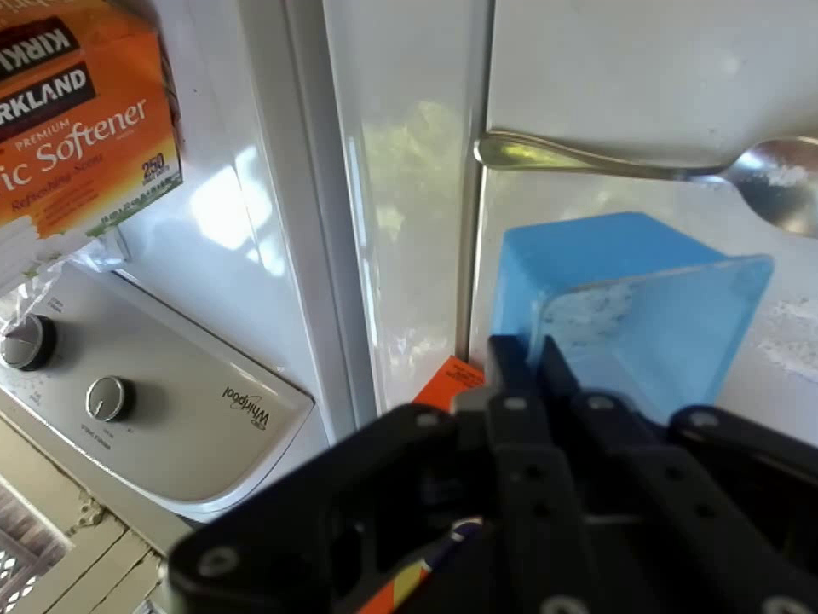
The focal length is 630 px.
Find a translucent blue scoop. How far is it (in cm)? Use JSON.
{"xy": [614, 286], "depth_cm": 15.5}
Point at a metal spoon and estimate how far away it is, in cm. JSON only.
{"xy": [811, 188], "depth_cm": 20.4}
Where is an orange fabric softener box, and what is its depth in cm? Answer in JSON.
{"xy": [15, 143], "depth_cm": 34.9}
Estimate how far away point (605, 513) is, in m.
0.108
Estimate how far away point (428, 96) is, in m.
0.297
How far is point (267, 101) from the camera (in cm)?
39.0
